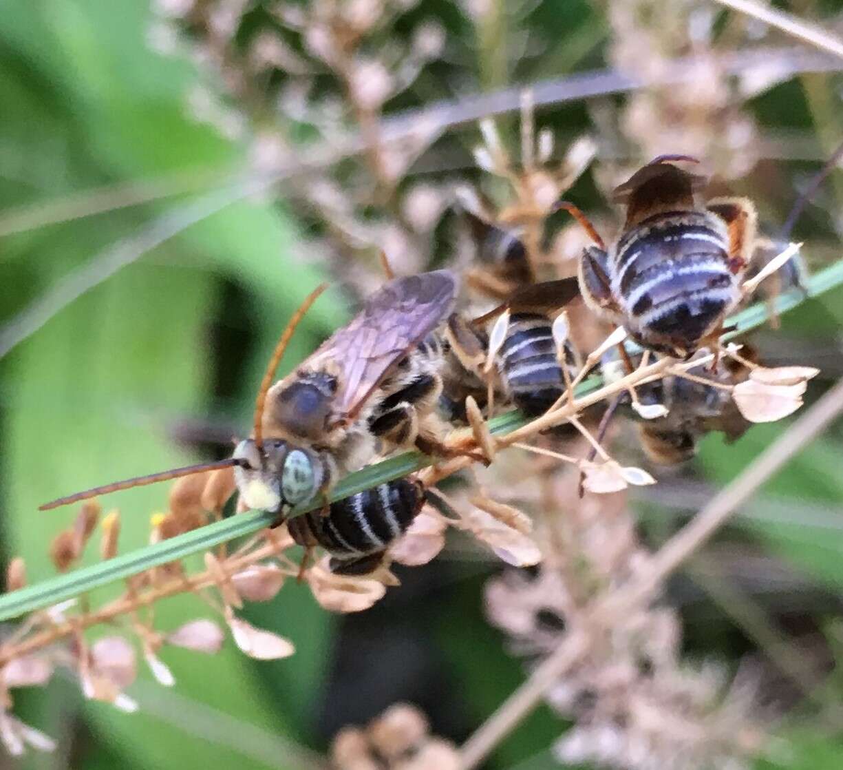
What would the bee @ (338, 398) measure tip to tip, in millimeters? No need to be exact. 20
